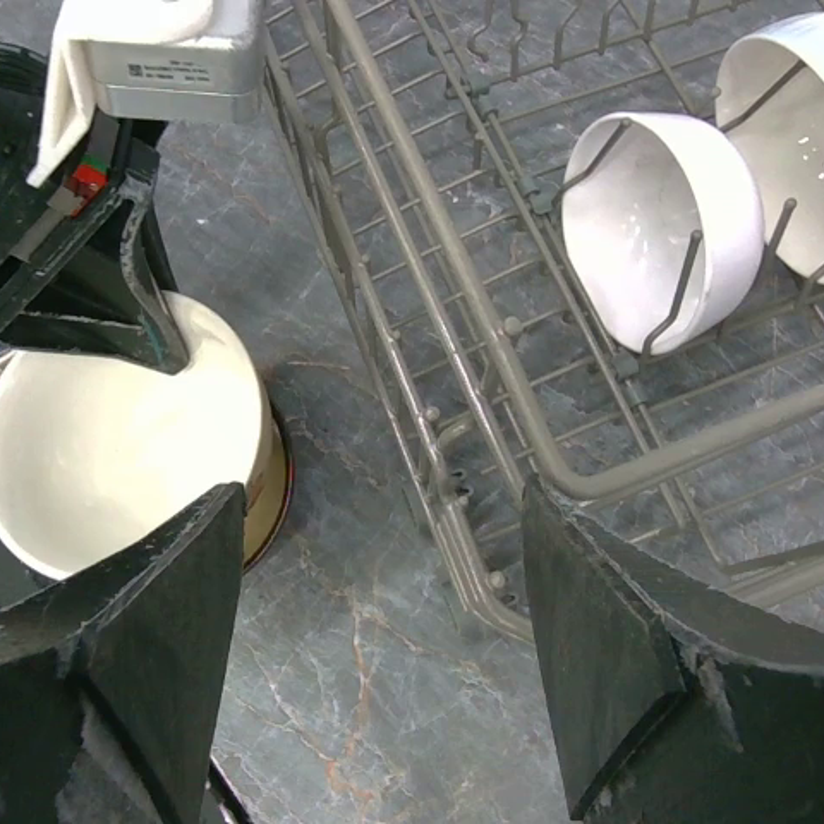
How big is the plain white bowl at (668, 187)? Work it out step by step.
Physical size ≈ 10.4 cm
Opposite edges: (609, 116), (714, 325)
Size in the image = √((714 − 609)² + (325 − 116)²) = 234 px
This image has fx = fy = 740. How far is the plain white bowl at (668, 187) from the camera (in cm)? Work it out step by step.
Distance from the camera = focal length × physical size ÷ size in the image = 740 × 10.4 ÷ 234 = 32.9 cm
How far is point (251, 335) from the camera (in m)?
0.42
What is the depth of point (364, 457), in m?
0.39
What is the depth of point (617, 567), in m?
0.10
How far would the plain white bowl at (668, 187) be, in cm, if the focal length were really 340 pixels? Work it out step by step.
Distance from the camera = focal length × physical size ÷ size in the image = 340 × 10.4 ÷ 234 = 15.1 cm
